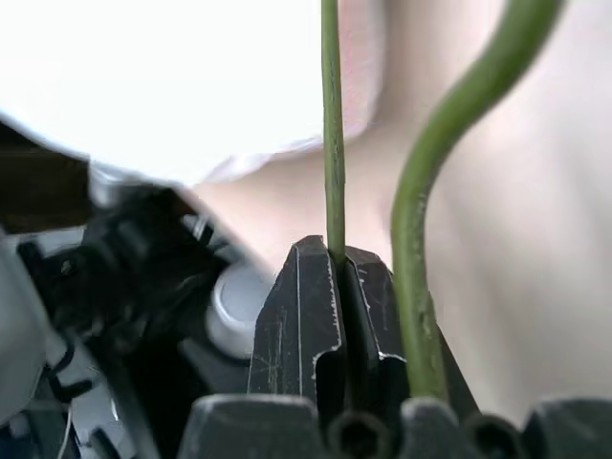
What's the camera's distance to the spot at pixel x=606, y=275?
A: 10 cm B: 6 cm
A
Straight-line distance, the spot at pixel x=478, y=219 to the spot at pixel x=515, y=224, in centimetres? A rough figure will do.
1 cm
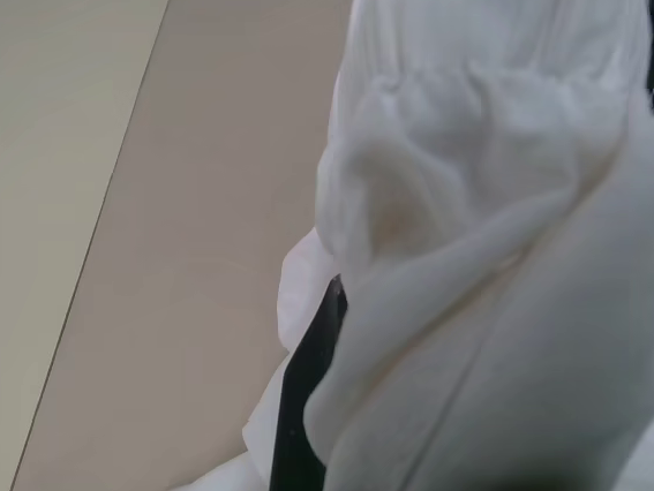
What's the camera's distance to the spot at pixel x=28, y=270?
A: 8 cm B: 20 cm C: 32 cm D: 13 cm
C
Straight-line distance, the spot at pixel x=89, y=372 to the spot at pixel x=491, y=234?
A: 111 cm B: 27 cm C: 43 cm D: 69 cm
B
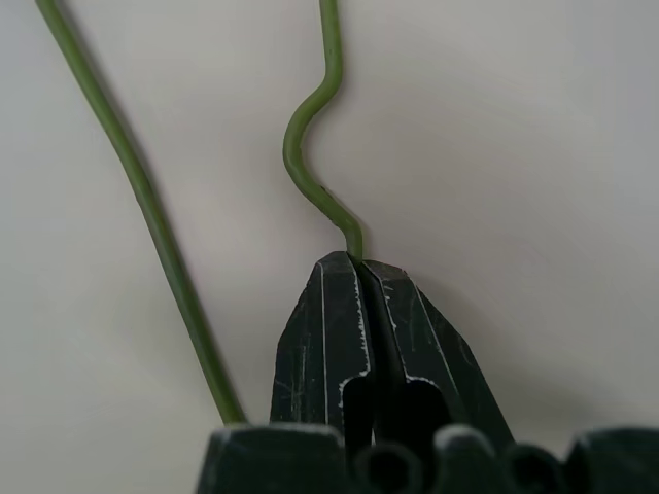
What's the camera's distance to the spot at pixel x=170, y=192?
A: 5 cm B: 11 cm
B
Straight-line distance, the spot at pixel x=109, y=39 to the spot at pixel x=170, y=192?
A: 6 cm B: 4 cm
B
